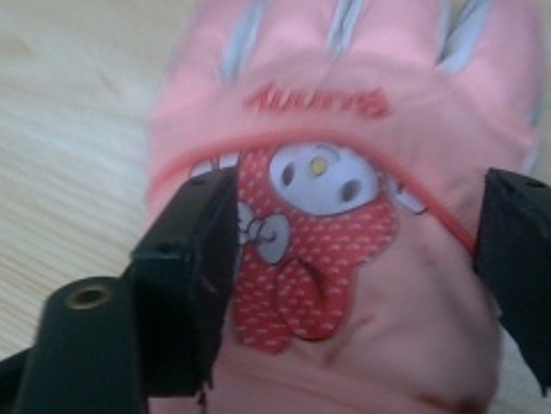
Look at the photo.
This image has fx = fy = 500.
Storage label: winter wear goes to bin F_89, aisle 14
[request] Next, the distance between the pink glove at [341, 174] and the point at [515, 389]. A rough figure will do.
[reply] 3 in
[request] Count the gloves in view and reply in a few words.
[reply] one glove
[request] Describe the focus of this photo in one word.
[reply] blurry
[request] Need the farther of the point at [238, 385] and the point at [360, 62] from the camera.
[reply] the point at [360, 62]
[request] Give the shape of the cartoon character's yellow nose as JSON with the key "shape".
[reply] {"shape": "oval"}
[request] Which is the closer of the two, the point at [515, 389] or the pink glove at [341, 174]?
[reply] the pink glove at [341, 174]
[request] Relative to the camera, is the point at [49, 163] farther off than the point at [382, 316]? Yes or no?
[reply] yes
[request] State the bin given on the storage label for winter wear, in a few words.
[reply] bin F_89
